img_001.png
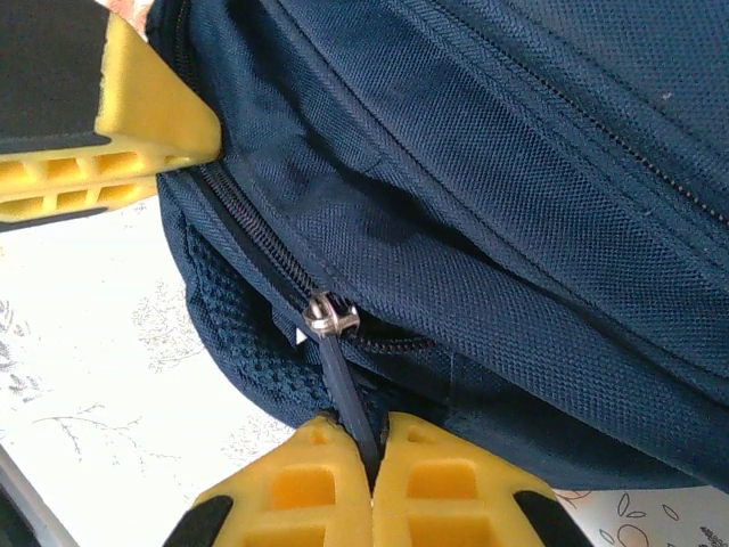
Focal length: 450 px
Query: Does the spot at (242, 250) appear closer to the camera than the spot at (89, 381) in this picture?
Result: yes
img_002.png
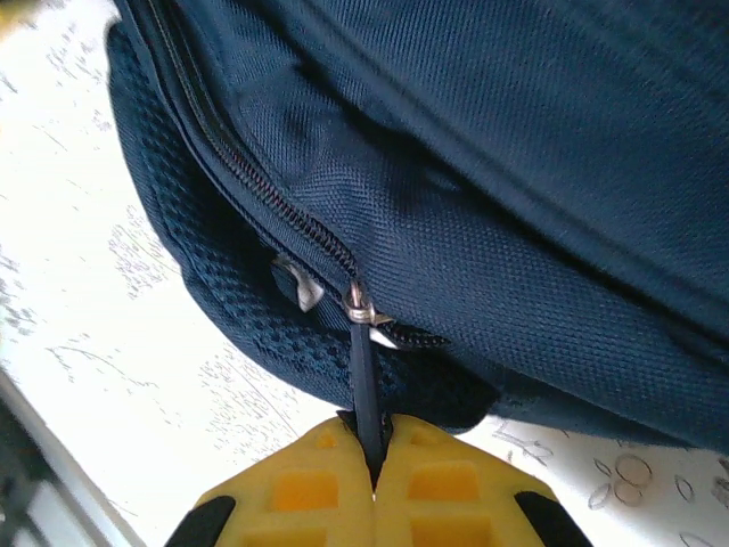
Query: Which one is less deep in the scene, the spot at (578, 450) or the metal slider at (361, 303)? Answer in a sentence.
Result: Between the spot at (578, 450) and the metal slider at (361, 303), the one closer to the camera is the metal slider at (361, 303).
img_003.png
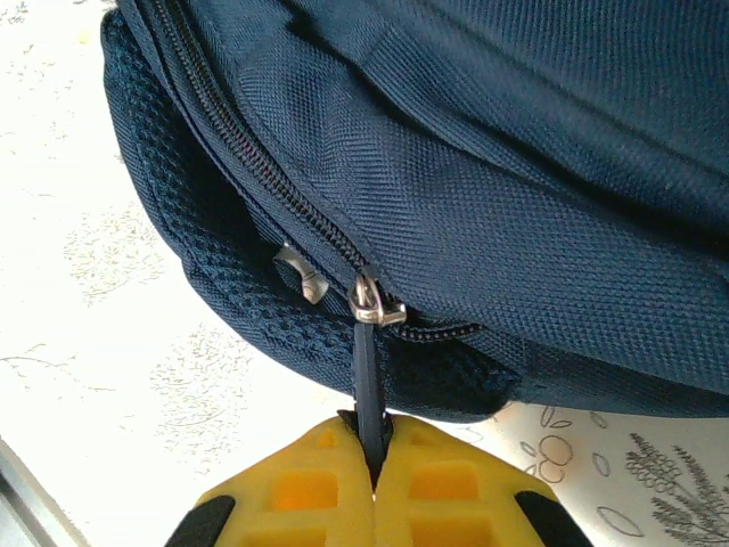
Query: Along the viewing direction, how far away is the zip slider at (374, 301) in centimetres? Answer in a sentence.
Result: The distance from the camera to the zip slider at (374, 301) is 9.2 cm.
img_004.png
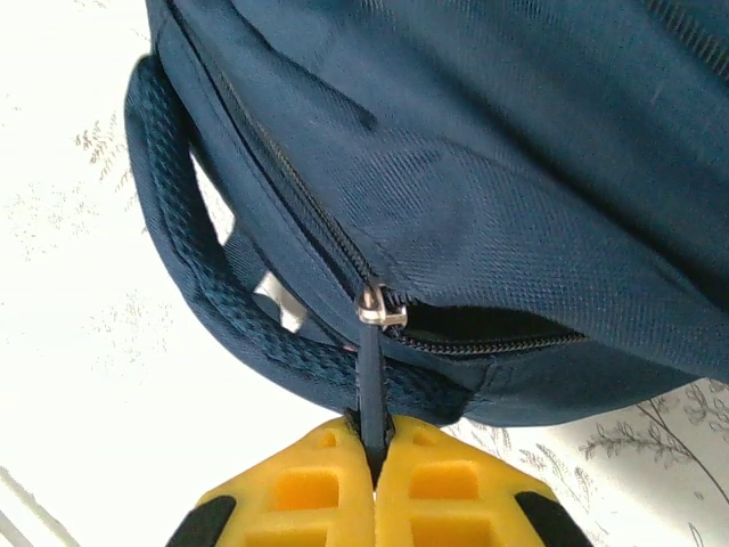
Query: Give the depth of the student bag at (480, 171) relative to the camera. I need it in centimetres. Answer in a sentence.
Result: The student bag at (480, 171) has a depth from the camera of 8.7 cm.
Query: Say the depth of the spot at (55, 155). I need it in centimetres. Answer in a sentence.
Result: Seen from the camera, the spot at (55, 155) lies at a depth of 26.3 cm.
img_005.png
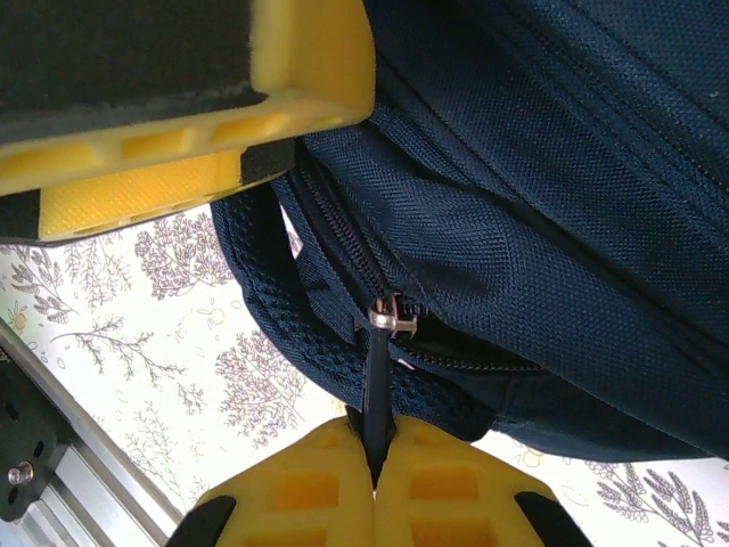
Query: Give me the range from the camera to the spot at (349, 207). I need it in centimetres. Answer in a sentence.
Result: The spot at (349, 207) lies at roughly 11.3 cm from the camera.
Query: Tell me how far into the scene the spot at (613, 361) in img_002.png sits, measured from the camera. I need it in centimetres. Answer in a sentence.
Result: The spot at (613, 361) in img_002.png has a depth from the camera of 7.6 cm.
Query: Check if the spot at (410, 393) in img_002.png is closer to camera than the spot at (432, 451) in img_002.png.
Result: no
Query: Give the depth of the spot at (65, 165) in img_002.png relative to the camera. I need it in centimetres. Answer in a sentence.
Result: The camera sees the spot at (65, 165) in img_002.png at a depth of 25.5 cm.
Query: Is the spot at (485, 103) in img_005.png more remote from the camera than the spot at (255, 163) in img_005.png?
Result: no
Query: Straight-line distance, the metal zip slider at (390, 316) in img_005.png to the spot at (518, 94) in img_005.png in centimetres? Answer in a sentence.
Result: The distance separating the metal zip slider at (390, 316) in img_005.png and the spot at (518, 94) in img_005.png is roughly 5.3 cm.
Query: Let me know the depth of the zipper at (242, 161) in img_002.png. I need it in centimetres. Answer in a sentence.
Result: From the look of it, the zipper at (242, 161) in img_002.png is 10.3 cm from the camera.
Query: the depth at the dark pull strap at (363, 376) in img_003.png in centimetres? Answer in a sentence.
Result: The scene depth at the dark pull strap at (363, 376) in img_003.png is 8.6 cm.
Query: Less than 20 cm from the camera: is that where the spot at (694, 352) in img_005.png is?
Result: yes
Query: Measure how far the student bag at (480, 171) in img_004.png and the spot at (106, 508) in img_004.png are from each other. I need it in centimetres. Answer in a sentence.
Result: The student bag at (480, 171) in img_004.png and the spot at (106, 508) in img_004.png sit about 24.2 cm from each other.
